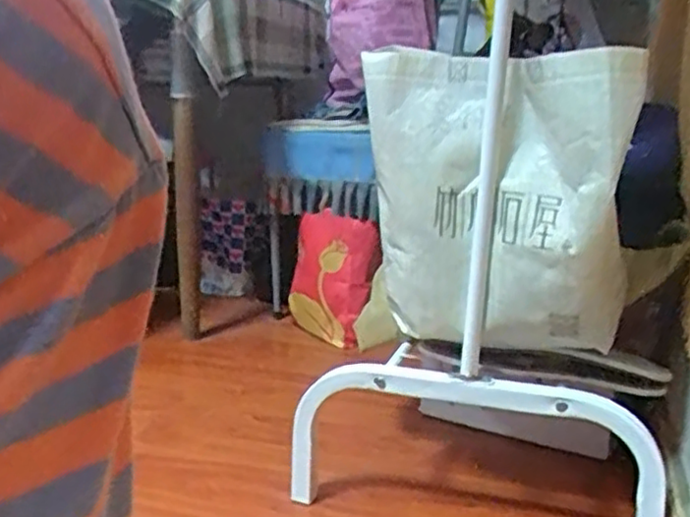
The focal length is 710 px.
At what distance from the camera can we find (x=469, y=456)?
3.230 feet

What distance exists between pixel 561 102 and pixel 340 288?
765mm

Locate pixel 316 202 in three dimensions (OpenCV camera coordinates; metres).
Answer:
(-0.057, -0.108, 1.390)

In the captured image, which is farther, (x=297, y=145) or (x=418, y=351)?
(x=297, y=145)

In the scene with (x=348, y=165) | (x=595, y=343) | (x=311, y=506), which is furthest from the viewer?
(x=348, y=165)

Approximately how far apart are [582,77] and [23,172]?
58.3 centimetres

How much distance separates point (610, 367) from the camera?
2.435 ft

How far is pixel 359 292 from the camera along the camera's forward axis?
53.16 inches

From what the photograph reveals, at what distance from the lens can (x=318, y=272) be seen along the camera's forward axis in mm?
1384

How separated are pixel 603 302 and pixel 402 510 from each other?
14.21 inches

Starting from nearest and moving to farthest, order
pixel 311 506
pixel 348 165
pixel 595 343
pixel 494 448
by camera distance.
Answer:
pixel 595 343, pixel 311 506, pixel 494 448, pixel 348 165

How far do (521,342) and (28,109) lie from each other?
65.3cm

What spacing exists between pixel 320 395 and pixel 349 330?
536mm

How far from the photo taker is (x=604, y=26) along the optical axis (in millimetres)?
1246

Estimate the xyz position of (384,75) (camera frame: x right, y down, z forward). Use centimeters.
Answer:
(4.2, -19.3, 75.1)

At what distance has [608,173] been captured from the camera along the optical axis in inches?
24.95

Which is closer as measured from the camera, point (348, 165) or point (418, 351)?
point (418, 351)

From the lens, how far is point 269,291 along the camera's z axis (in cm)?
158.7

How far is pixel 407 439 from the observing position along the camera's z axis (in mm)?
1011

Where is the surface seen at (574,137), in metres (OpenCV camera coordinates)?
(0.211, -0.112, 0.655)

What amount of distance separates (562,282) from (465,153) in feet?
0.537

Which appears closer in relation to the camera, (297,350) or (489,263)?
(489,263)

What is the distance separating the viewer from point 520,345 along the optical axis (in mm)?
760
